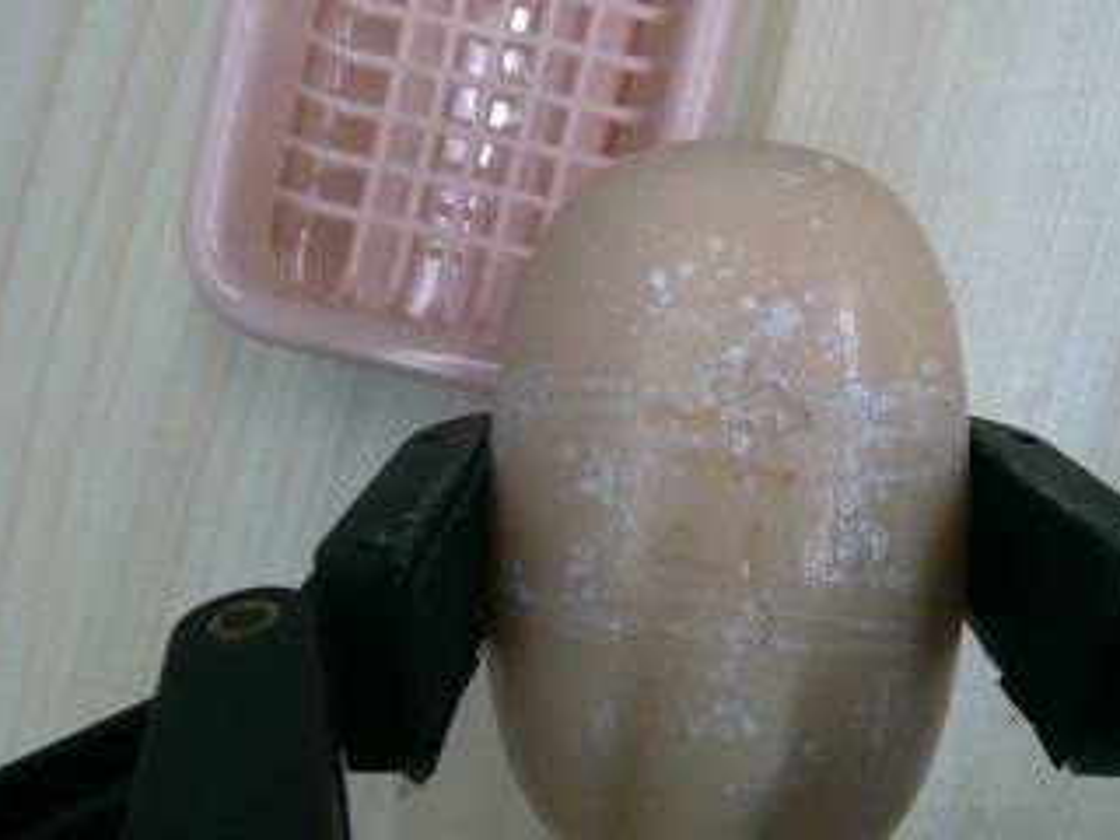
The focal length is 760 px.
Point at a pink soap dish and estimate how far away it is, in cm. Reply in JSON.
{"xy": [418, 117], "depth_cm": 14.7}
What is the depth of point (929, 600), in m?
0.075
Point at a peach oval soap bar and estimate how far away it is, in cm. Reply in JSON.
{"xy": [729, 502], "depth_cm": 7.1}
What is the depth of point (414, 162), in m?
0.148
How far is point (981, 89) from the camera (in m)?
0.154
